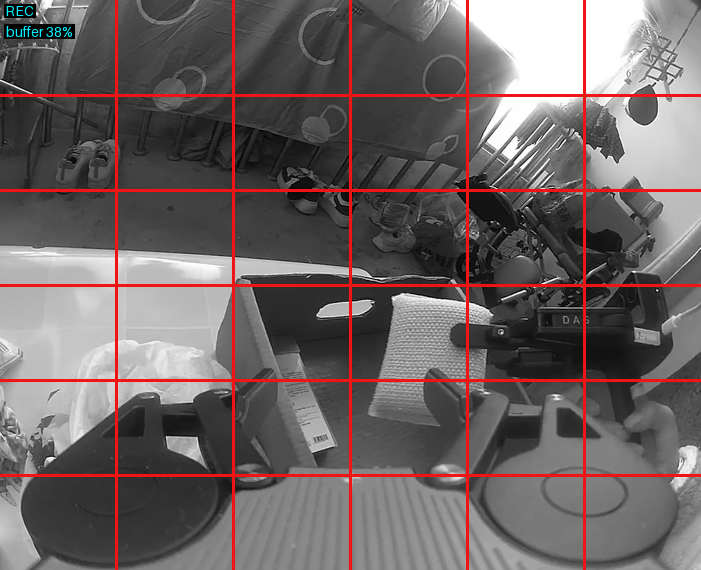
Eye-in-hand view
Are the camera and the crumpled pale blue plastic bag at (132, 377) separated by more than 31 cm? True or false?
false

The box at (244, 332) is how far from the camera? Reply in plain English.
About 25.6 cm.

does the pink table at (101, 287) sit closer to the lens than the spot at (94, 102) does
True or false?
true

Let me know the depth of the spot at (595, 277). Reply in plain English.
The spot at (595, 277) sits about 126.3 cm away.

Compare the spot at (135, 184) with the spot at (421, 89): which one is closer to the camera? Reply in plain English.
Looks like the spot at (135, 184).

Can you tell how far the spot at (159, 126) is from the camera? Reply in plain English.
Roughly 112.1 cm from the viewpoint.

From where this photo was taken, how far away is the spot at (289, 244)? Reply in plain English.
Depth: 123.2 cm.

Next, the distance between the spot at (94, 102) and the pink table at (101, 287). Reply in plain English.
Estimated: 107.3 cm.

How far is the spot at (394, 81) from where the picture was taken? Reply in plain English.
It's about 118.1 cm away.

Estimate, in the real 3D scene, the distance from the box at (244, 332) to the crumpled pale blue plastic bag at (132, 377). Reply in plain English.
The distance is about 9.8 cm.

